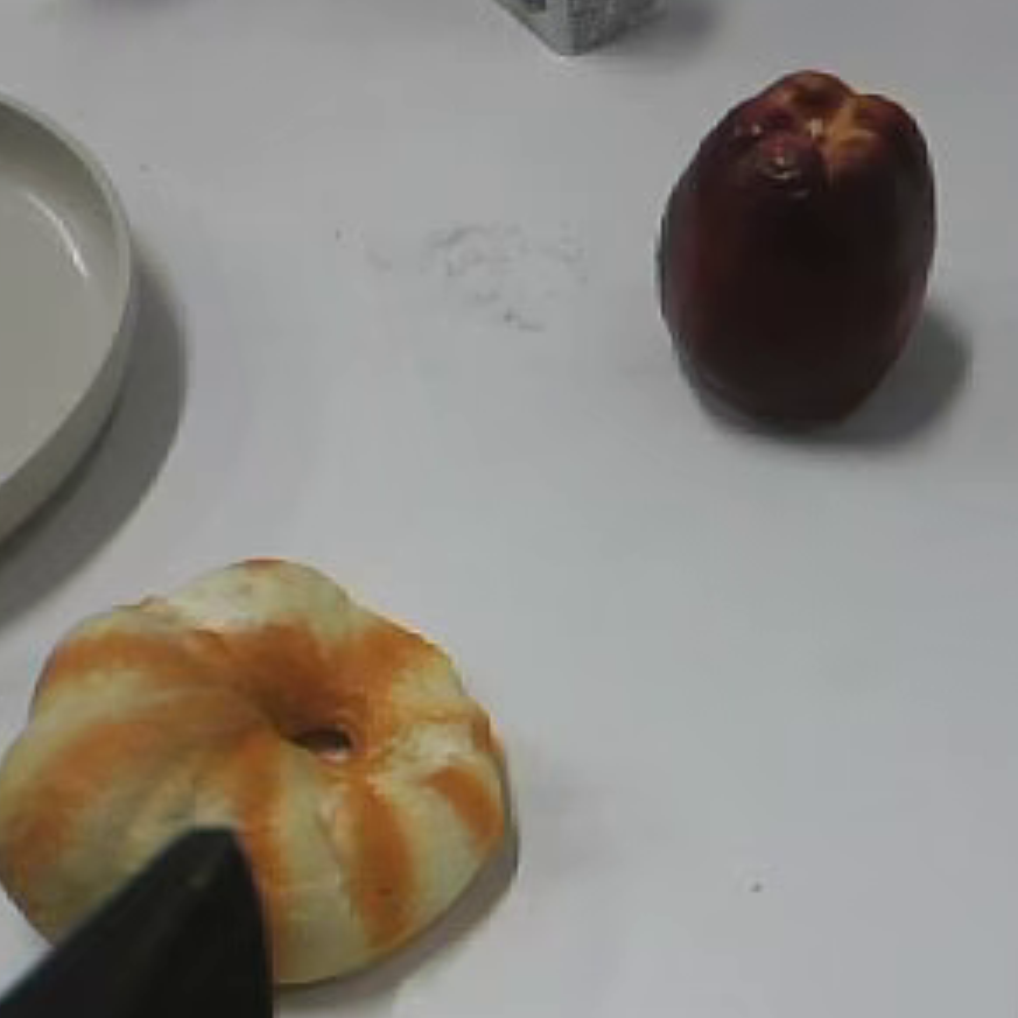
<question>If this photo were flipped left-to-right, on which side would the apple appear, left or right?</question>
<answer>left</answer>
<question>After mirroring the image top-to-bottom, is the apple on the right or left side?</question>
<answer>right</answer>
